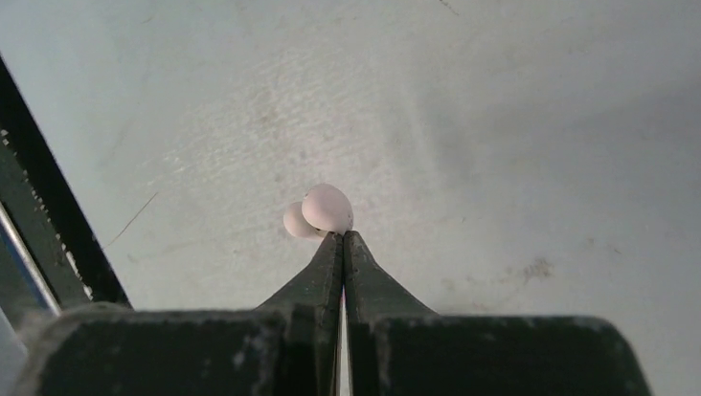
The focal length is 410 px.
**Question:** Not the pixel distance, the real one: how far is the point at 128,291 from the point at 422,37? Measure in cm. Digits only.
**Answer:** 25.7

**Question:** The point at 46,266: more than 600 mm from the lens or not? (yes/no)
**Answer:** No.

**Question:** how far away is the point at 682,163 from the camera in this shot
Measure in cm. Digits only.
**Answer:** 15.0

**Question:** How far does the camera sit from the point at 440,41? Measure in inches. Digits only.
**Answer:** 6.4

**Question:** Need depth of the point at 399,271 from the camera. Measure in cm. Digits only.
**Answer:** 20.7

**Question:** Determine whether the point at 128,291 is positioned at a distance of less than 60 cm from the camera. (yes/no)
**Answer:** Yes.

